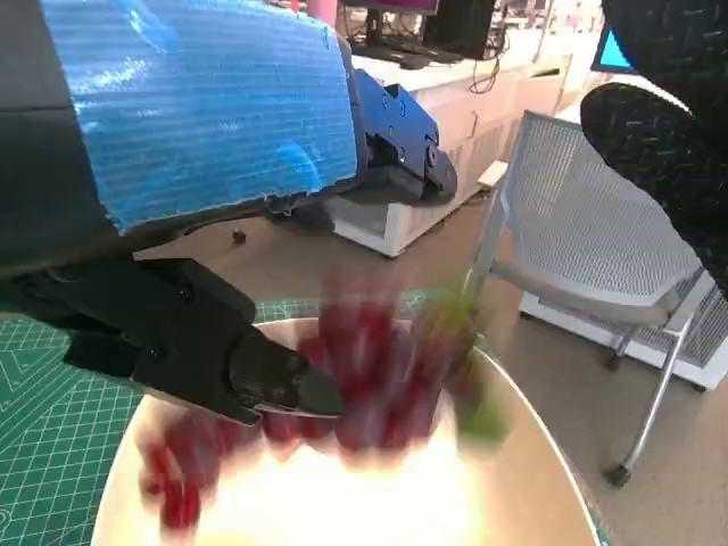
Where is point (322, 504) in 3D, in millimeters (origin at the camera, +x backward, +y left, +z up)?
(-267, 24, -137)

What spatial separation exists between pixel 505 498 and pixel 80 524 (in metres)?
0.244

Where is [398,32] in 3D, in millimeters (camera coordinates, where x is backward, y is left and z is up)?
(-1992, -163, 1095)

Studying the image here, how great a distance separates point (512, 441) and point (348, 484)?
10.7 cm

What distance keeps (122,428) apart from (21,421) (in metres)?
0.066

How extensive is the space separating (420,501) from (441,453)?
3.9cm

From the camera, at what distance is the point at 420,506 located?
0.890 feet

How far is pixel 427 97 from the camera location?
1.617 m

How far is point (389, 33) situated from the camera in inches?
78.43

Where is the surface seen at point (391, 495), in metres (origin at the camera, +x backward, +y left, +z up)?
(-0.276, -0.018, -0.137)

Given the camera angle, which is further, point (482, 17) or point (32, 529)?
point (482, 17)

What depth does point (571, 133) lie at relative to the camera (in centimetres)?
88.7

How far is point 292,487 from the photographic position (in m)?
0.273

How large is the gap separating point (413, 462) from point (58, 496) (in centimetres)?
21.4

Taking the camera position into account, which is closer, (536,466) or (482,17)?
(536,466)

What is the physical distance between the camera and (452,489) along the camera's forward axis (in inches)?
11.13

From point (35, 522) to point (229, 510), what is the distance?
103 millimetres

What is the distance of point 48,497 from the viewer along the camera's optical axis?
0.254 meters

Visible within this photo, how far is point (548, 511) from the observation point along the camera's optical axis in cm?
24.5

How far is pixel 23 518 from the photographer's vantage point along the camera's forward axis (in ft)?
0.800
